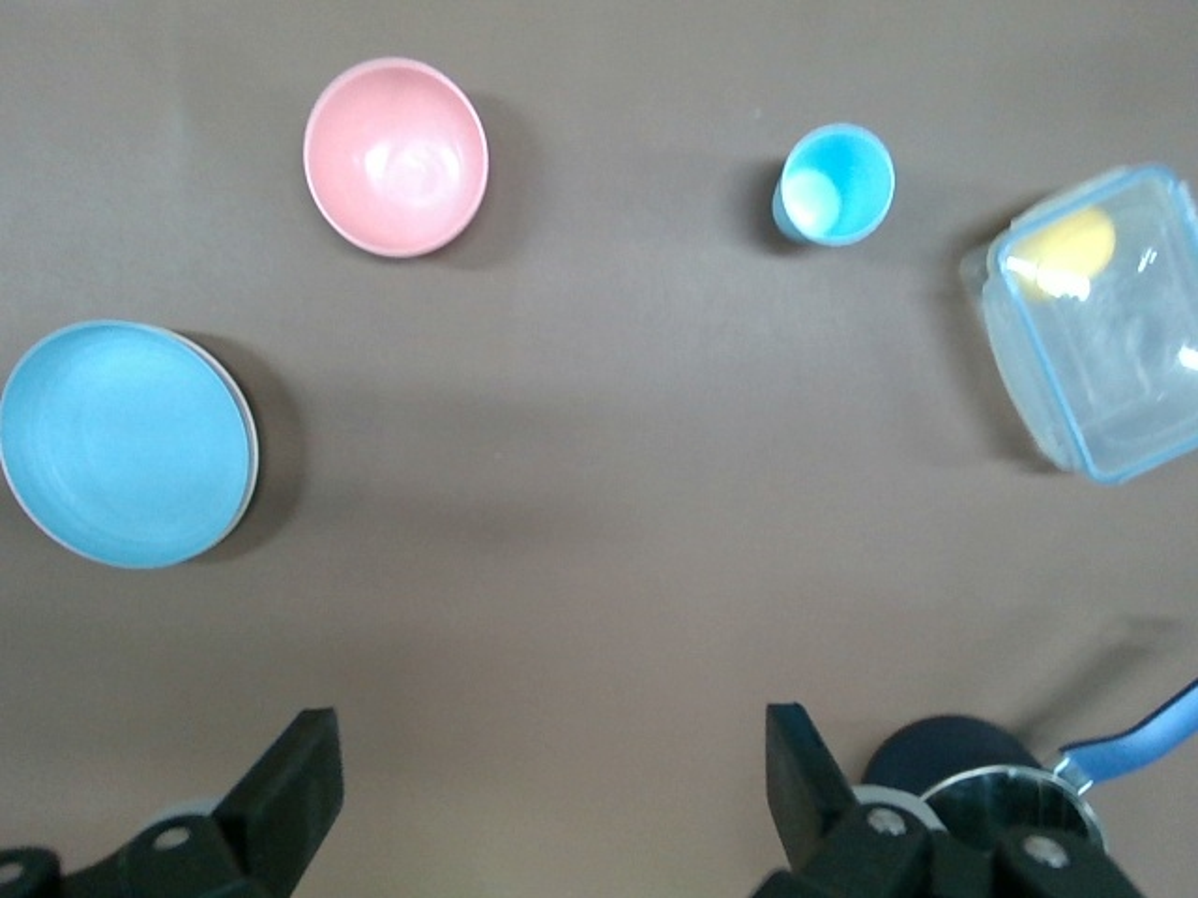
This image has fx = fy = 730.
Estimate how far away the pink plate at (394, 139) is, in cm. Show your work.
Physical size ≈ 13.9 cm
Opposite edges: (395, 58), (395, 255)
Apparent size = 255 - 58 = 197 px
Distance = focal length × physical size / apparent size = 730 × 13.9 / 197 = 51.5 cm
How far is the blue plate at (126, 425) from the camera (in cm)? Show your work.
Physical size ≈ 20.2 cm
Opposite edges: (129, 322), (129, 565)
Apparent size = 565 - 322 = 243 px
Distance = focal length × physical size / apparent size = 730 × 20.2 / 243 = 60.7 cm
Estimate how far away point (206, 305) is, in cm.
59.5
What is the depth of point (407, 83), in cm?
53.1
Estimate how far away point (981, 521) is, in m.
0.606
